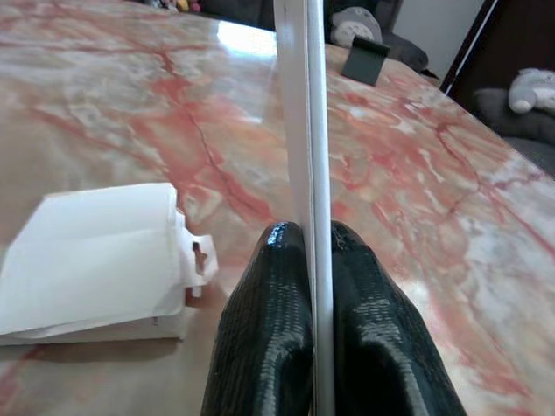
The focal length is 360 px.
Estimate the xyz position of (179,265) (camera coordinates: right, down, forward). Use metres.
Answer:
(-0.053, 0.031, 0.192)

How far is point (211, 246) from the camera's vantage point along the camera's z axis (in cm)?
23.3

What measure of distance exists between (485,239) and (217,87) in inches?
13.51

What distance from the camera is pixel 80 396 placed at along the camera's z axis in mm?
152

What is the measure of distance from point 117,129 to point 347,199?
21.6cm

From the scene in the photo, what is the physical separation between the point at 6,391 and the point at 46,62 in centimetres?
37.7

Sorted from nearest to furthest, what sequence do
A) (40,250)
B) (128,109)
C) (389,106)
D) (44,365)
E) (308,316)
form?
1. (308,316)
2. (44,365)
3. (40,250)
4. (128,109)
5. (389,106)

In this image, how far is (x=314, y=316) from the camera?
0.06 metres

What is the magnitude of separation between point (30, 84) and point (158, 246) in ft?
0.91

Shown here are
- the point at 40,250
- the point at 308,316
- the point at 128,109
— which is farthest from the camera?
the point at 128,109

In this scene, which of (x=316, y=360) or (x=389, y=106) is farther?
(x=389, y=106)

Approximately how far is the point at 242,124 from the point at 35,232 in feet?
0.77

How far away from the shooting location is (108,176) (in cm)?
26.7

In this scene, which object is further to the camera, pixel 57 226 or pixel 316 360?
pixel 57 226

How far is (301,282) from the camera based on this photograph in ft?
0.22

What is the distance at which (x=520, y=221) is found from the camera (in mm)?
358

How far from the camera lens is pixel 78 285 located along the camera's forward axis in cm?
17.2

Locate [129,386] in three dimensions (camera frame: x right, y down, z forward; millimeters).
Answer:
(-66, 80, 158)

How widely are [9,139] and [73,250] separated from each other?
0.15 metres

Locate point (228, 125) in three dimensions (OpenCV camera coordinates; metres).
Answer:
(-0.052, -0.087, 0.374)

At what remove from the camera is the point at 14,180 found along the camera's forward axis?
0.797 ft

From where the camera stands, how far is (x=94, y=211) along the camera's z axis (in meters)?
0.21

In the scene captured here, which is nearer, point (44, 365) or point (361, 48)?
point (44, 365)
